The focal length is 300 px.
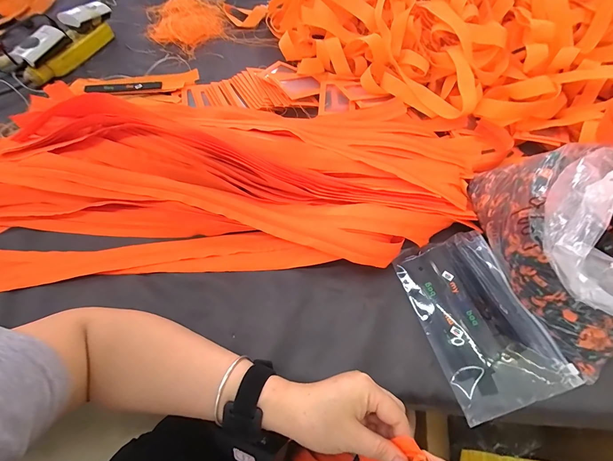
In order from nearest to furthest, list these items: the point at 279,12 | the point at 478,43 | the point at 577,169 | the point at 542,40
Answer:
the point at 577,169 < the point at 542,40 < the point at 478,43 < the point at 279,12

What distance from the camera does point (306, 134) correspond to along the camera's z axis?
472 mm

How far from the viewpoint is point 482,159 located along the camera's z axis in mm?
456

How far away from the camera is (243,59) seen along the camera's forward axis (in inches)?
25.19

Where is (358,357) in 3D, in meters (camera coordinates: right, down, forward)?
(0.058, 0.141, 0.333)

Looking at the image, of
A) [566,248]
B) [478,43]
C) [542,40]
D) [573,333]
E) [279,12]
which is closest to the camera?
[566,248]

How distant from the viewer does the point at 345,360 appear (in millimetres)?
329

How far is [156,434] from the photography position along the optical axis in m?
0.448

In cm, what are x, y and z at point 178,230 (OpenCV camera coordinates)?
(-17.7, 0.0, 41.2)

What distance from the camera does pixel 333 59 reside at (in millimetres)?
555

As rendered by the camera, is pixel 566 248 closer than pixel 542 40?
Yes

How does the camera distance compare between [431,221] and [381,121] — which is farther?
[381,121]

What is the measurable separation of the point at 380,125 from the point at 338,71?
154 millimetres

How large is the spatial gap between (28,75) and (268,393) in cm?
74.0

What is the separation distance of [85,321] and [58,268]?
0.150m

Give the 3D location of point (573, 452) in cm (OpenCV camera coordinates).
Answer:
(64.0, 53.2, 71.4)

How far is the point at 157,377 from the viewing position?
0.887 ft

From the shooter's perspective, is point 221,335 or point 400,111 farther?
point 400,111

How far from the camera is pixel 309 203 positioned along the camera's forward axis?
0.415 meters

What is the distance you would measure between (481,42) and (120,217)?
62.8cm

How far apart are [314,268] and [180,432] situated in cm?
31.8

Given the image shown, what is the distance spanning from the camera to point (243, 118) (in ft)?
1.616

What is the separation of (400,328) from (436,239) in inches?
5.30
